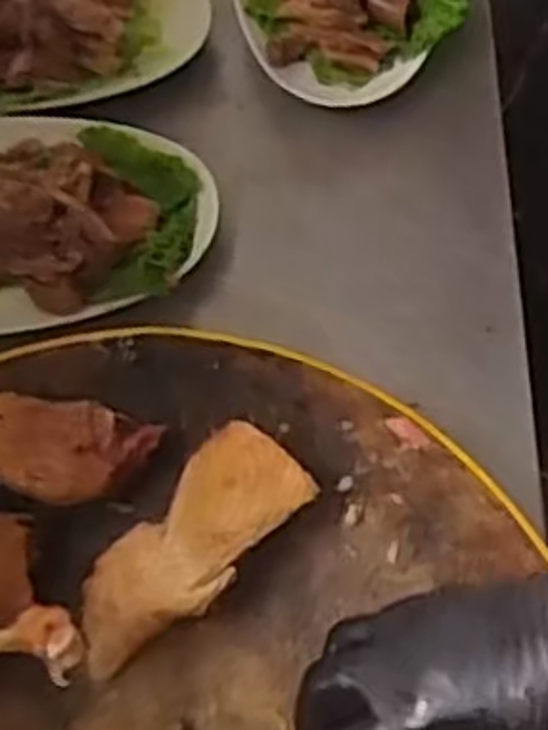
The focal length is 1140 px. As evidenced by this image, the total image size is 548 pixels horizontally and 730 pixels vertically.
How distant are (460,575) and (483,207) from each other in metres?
0.296

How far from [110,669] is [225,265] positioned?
0.927ft

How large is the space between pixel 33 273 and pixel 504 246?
313 millimetres

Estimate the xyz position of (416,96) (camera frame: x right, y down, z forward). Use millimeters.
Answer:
(102, -192, 799)

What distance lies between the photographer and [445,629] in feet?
1.613

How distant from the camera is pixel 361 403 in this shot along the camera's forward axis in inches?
24.95

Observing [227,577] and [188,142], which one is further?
[188,142]

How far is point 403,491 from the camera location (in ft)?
2.005

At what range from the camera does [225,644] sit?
58.5 cm

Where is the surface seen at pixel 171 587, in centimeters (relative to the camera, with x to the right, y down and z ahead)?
(-4.6, 10.3, 55.9)

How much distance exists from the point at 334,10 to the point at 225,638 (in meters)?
0.456

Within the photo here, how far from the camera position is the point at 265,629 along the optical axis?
585 mm

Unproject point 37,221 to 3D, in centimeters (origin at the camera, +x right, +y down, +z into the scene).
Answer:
(-14.6, -9.1, 73.4)

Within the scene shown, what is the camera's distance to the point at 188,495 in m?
0.577

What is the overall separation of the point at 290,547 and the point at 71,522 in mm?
112

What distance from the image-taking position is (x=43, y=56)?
2.665ft

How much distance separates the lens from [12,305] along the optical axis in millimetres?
746

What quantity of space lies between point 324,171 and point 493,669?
0.400m

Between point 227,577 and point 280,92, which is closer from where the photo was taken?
point 227,577

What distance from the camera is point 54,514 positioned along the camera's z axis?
611 mm
